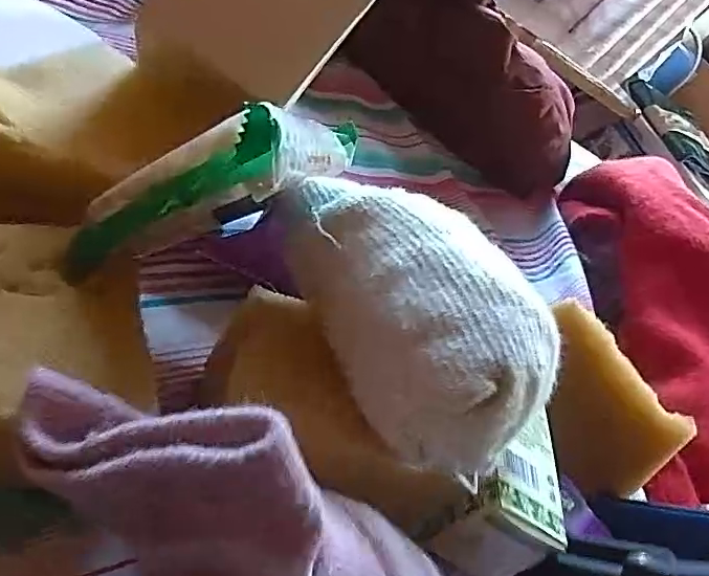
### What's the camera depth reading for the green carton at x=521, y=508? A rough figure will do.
It's 155 mm away.

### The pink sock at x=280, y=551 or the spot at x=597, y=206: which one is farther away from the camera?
The spot at x=597, y=206 is the farther one.

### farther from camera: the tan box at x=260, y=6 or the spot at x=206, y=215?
The tan box at x=260, y=6 is further.

